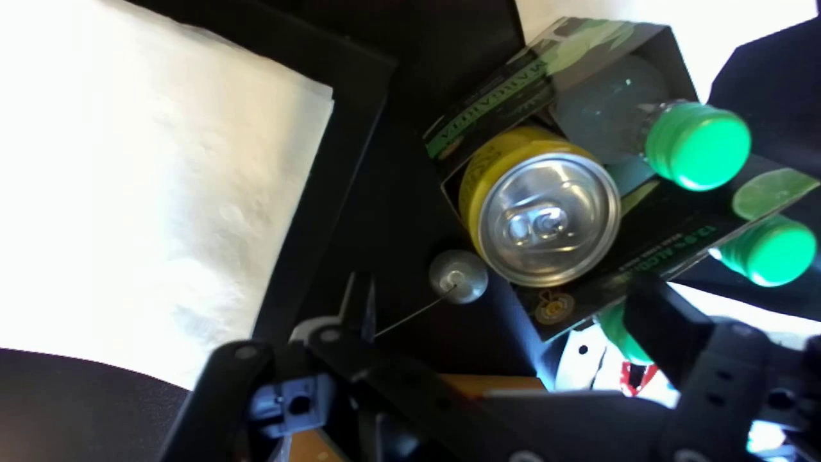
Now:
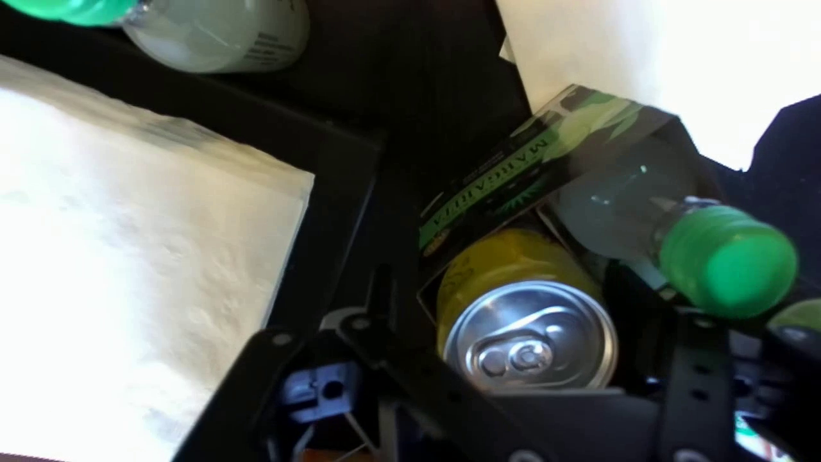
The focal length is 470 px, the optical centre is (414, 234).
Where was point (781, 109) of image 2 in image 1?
[737, 48]
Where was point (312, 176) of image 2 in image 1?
[330, 89]
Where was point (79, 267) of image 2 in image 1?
[114, 162]
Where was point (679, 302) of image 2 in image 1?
[663, 187]
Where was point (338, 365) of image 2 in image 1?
on the gripper
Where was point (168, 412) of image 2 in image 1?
[196, 309]
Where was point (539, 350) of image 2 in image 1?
[556, 217]
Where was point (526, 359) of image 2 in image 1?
[545, 225]
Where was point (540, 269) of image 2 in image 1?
[557, 146]
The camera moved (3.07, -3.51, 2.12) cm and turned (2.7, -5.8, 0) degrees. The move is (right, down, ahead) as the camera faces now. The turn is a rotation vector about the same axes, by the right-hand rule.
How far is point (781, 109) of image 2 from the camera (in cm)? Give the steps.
In image 1: (737, 48)
Lens distortion: small
Corrected for the turn = (737, 48) rotated by (-2.7, 5.8, 0) degrees = (806, 60)
Disparity in y = 60 - 109 = -49 px
Pixels from centre = 60 - 234 = -174 px
Depth = (focal length * move down - pixels from centre * move ahead) / disparity = (470 * (-3.51) - (-174) * 2.12) / (-49) = (-1649.7 - (-368.88)) / (-49) = -1280.82 / (-49) = 26.1 cm
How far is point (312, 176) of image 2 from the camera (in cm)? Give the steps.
In image 1: (330, 89)
Lens distortion: small
Corrected for the turn = (330, 89) rotated by (-2.7, 5.8, 0) degrees = (379, 115)
Disparity in x = 379 - 312 = 67 px
Pixels from centre = 379 - 414 = -35 px
Depth = (focal length * move right - pixels from centre * move ahead) / disparity = (470 * 3.07 - (-35) * 2.12) / 67 = (1442.9 - (-74.2)) / 67 = 1517.1 / 67 = 22.6 cm
